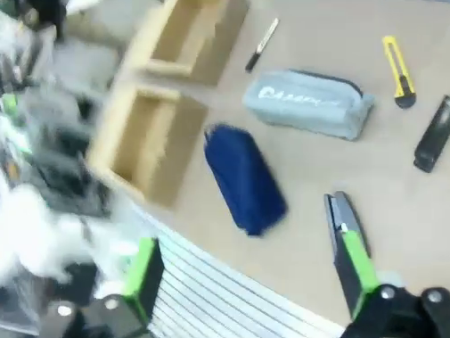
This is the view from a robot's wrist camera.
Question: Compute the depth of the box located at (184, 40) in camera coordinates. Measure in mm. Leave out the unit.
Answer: 851

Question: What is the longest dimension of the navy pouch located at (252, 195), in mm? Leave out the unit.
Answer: 207

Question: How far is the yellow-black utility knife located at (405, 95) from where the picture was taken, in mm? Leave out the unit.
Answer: 458

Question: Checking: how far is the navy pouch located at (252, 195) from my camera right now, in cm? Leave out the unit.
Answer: 52

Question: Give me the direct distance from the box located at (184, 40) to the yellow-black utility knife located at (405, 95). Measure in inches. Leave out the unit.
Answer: 24

